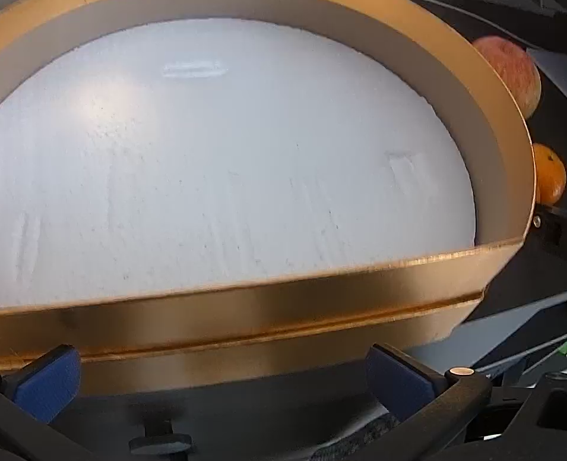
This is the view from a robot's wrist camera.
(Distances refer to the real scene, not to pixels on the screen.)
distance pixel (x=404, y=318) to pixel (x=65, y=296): 16.3 cm
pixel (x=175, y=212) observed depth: 24.1 cm
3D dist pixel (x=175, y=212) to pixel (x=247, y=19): 23.4 cm
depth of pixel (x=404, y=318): 18.8 cm
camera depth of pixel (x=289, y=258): 23.3 cm
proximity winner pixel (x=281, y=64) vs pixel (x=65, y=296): pixel (x=65, y=296)
